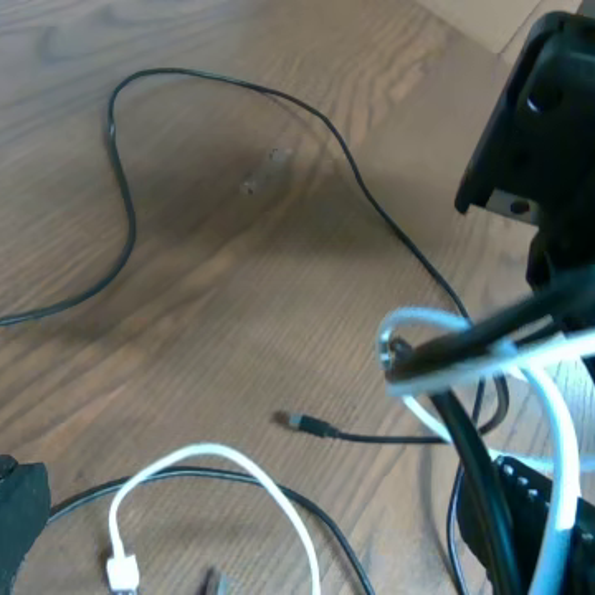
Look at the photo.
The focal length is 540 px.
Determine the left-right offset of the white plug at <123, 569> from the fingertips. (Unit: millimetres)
70 millimetres left
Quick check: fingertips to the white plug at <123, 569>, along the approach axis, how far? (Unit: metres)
Around 0.118 metres
